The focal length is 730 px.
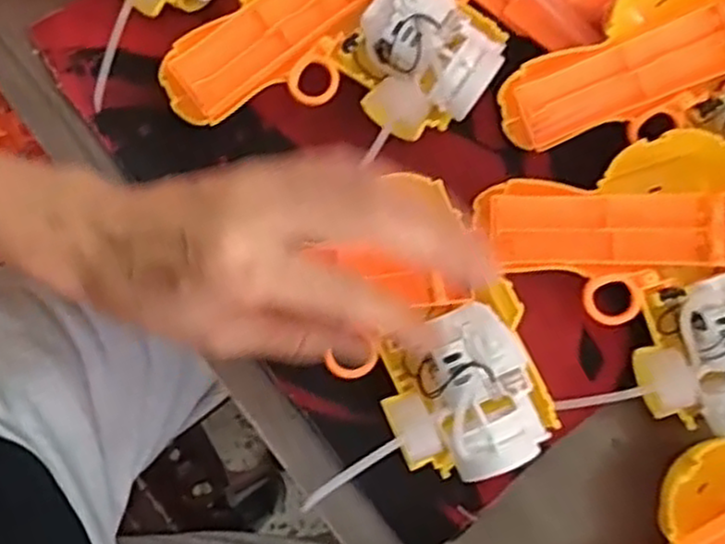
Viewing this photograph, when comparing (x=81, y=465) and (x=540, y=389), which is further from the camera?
(x=81, y=465)

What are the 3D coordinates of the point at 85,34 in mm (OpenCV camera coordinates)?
(-143, -123, 358)

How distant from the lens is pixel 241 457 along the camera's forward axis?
1.019 meters

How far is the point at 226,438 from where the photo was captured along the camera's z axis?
1029 mm

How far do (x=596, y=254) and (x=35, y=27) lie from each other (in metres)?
0.303

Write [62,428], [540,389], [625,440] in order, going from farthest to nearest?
[62,428]
[625,440]
[540,389]

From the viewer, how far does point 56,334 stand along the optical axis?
0.446 m

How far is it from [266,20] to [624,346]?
23.6cm

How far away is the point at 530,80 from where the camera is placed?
0.369 m

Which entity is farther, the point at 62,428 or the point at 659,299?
the point at 62,428

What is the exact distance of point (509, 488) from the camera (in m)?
0.361

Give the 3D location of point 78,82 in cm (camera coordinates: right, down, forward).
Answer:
(-14.6, -9.7, 35.6)

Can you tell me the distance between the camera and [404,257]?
0.832 feet

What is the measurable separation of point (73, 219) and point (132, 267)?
0.035 m

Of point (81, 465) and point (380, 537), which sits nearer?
point (380, 537)

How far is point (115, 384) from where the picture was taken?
463 millimetres

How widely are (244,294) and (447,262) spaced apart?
0.070 m

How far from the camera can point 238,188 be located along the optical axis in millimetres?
263

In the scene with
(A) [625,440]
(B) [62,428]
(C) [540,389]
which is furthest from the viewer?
(B) [62,428]

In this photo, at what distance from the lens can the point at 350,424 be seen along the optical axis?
351mm

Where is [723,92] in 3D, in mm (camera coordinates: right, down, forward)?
(166, -85, 370)

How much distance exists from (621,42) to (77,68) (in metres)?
0.268

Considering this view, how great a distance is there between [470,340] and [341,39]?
0.510 ft
